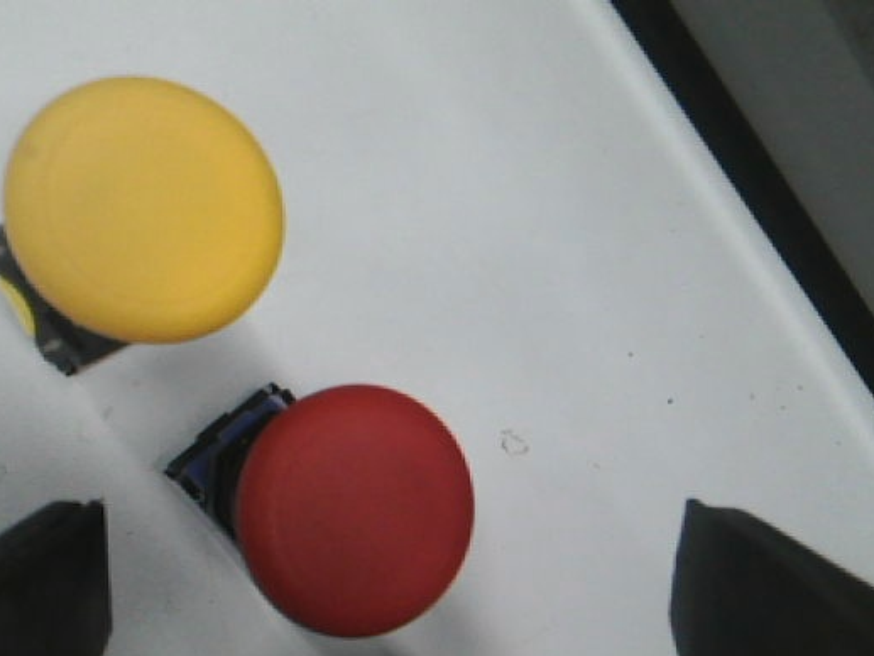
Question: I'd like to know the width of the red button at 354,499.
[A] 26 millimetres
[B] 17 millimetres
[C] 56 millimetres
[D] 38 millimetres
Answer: D

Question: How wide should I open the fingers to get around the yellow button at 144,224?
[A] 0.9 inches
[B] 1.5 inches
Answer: B

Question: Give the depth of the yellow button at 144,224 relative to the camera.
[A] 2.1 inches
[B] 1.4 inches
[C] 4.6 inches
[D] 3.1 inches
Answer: C

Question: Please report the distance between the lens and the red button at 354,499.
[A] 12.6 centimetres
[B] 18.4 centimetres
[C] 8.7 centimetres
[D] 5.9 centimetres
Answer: A

